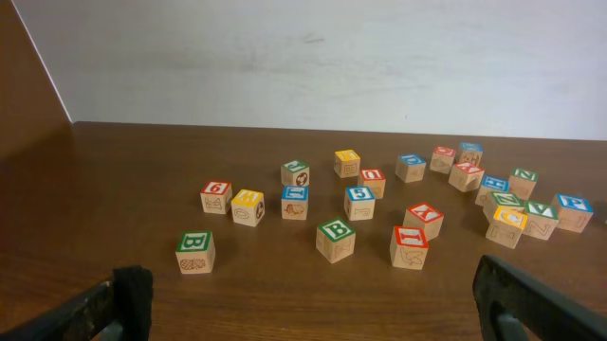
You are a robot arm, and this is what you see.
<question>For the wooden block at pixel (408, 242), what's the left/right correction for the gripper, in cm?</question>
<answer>Right by 10.4 cm.</answer>
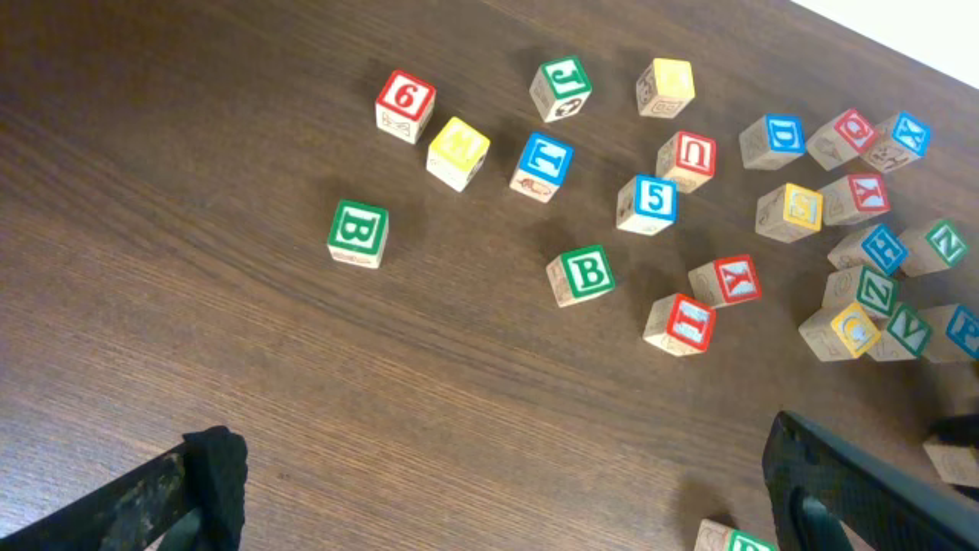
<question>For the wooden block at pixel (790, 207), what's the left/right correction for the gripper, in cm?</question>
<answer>Right by 21.8 cm.</answer>
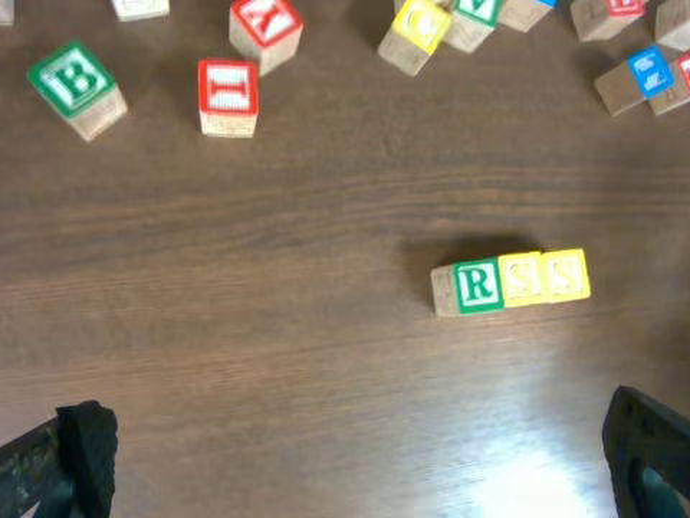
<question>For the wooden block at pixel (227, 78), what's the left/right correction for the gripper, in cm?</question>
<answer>Left by 6.3 cm.</answer>
